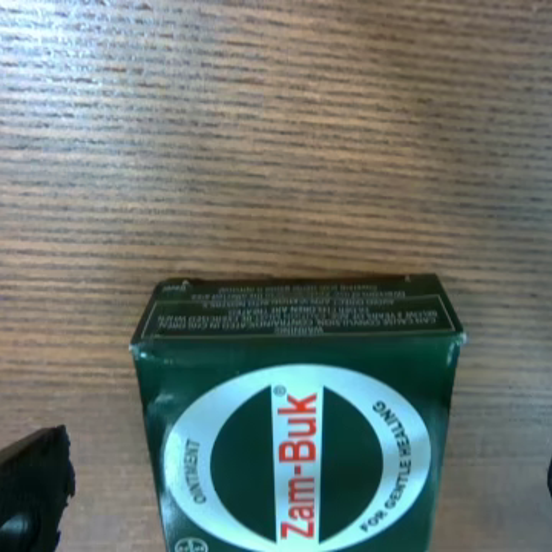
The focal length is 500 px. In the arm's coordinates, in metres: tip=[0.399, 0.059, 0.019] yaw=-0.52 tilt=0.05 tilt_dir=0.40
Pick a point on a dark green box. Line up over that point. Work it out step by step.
Dark green box: at (298, 368)
Spot straight below the gripper: (309, 433)
Error right in the picture ≈ -0.002 m
Error up in the picture ≈ 0.016 m
Picture right, in the arm's axes = (cos(yaw), sin(yaw)) = (cos(-0.52), sin(-0.52)) = (0.868, -0.497)
Picture up, in the arm's axes = (-sin(yaw), cos(yaw)) = (0.497, 0.868)
Move = error right × picture right + error up × picture up = -0.002 × (0.868, -0.497) + 0.016 × (0.497, 0.868) = (0.006, 0.015) m
New position = tip + move = (0.399, 0.059) + (0.006, 0.015) = (0.405, 0.074) m
Distance to move = √(0.006² + 0.015²) = 0.016 m
Lined up to begin with (within 0.02 m)? 0.016 < 0.02, so yes
